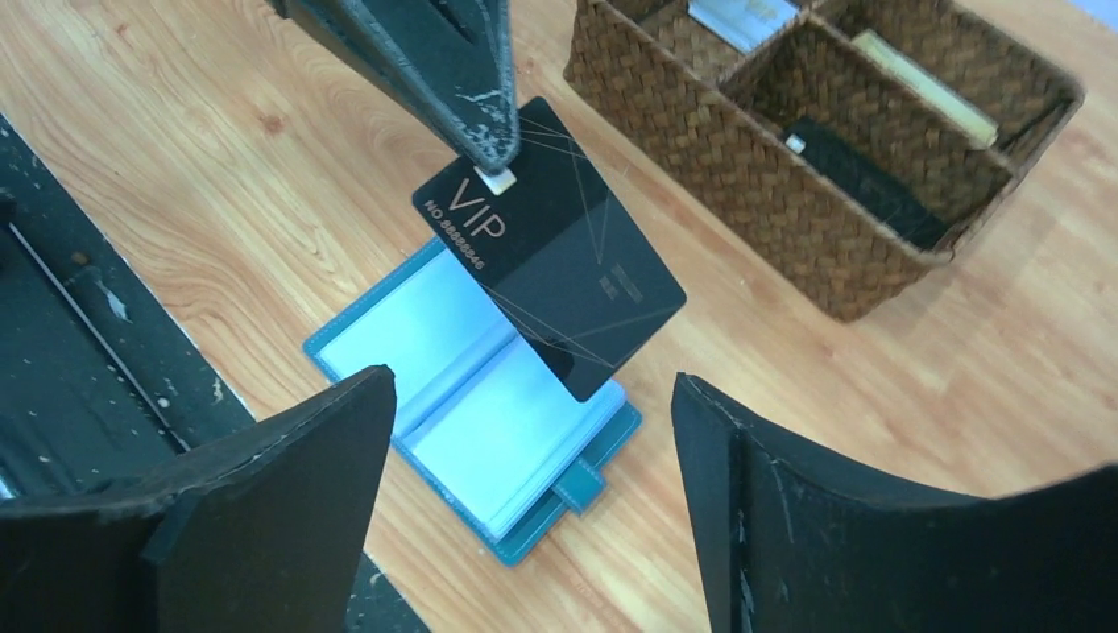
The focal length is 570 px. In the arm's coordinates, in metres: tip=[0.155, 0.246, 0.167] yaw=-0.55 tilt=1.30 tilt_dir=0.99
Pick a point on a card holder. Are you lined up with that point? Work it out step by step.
Card holder: at (506, 445)
Spot straight below the gripper: (512, 465)
Offset right in the picture ~ -0.003 m
Offset up in the picture ~ 0.010 m
Picture right, in the arm's axes = (cos(yaw), sin(yaw)) = (cos(-0.55), sin(-0.55)) = (0.853, -0.523)
Picture up, in the arm's axes = (-sin(yaw), cos(yaw)) = (0.523, 0.853)
Move = offset right * picture right + offset up * picture up = -0.003 * (0.853, -0.523) + 0.010 * (0.523, 0.853) = (0.003, 0.010) m
Goal = tip + move = (0.155, 0.246) + (0.003, 0.010) = (0.158, 0.256) m
Length of the move = sqrt(0.003**2 + 0.010**2) = 0.010 m
Lined up (within 0.02 m)? 0.010 < 0.02, so yes
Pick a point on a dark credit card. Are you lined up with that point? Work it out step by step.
Dark credit card: at (549, 243)
Spot straight below the gripper: (512, 465)
Offset right in the picture ~ 0.006 m
Offset up in the picture ~ 0.049 m
Picture right, in the arm's axes = (cos(yaw), sin(yaw)) = (cos(-0.55), sin(-0.55)) = (0.853, -0.523)
Picture up, in the arm's axes = (-sin(yaw), cos(yaw)) = (0.523, 0.853)
Move = offset right * picture right + offset up * picture up = 0.006 * (0.853, -0.523) + 0.049 * (0.523, 0.853) = (0.031, 0.039) m
Goal = tip + move = (0.155, 0.246) + (0.031, 0.039) = (0.186, 0.285) m
Length of the move = sqrt(0.031**2 + 0.039**2) = 0.050 m
Lined up (within 0.02 m)? 0.050 >= 0.02, so no
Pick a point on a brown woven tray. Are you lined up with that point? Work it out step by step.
Brown woven tray: at (700, 102)
Spot straight below the gripper: (512, 465)
Offset right in the picture ~ 0.097 m
Offset up in the picture ~ 0.191 m
Picture right, in the arm's axes = (cos(yaw), sin(yaw)) = (cos(-0.55), sin(-0.55)) = (0.853, -0.523)
Picture up, in the arm's axes = (-sin(yaw), cos(yaw)) = (0.523, 0.853)
Move = offset right * picture right + offset up * picture up = 0.097 * (0.853, -0.523) + 0.191 * (0.523, 0.853) = (0.183, 0.112) m
Goal = tip + move = (0.155, 0.246) + (0.183, 0.112) = (0.338, 0.358) m
Length of the move = sqrt(0.183**2 + 0.112**2) = 0.215 m
Lined up (within 0.02 m)? 0.215 >= 0.02, so no
